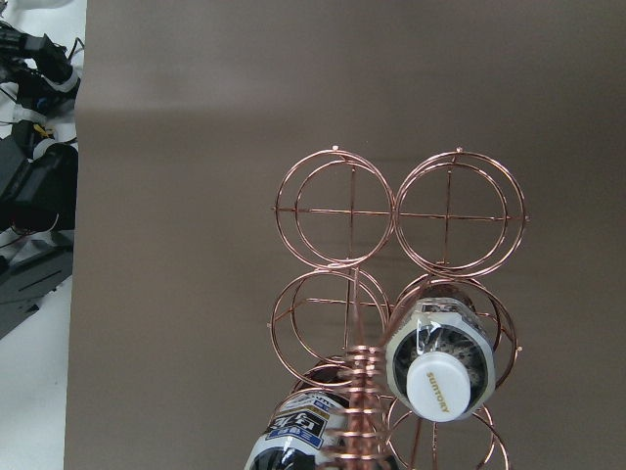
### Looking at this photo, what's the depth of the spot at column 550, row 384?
around 0.481m

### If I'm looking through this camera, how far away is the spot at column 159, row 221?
around 0.539m

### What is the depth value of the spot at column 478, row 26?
around 0.491m

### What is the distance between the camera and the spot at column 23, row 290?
around 0.569m

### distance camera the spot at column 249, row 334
around 0.525m

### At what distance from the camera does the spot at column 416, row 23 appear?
around 0.499m

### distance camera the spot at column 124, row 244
around 0.544m

